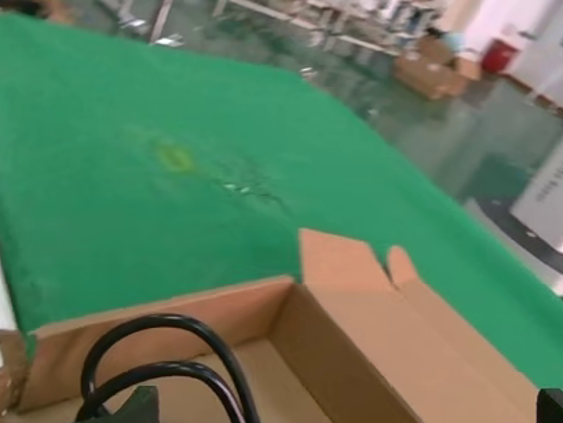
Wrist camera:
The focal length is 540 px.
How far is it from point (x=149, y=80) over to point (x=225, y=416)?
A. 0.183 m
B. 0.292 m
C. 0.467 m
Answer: C.
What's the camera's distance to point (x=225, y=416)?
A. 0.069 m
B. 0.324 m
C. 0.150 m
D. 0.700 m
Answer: B.
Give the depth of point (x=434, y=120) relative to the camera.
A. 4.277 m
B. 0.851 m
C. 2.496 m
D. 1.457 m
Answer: A.
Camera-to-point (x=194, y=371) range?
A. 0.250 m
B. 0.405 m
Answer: A.
